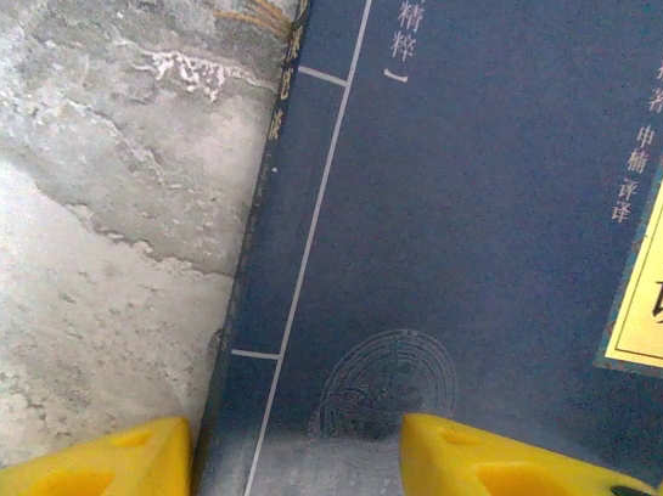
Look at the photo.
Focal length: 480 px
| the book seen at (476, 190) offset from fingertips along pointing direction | 20 millimeters. |
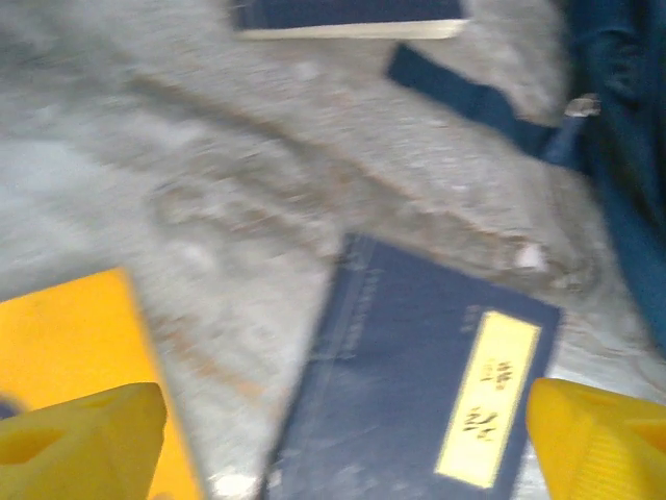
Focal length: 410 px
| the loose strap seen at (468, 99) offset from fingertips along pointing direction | 198 millimeters. |
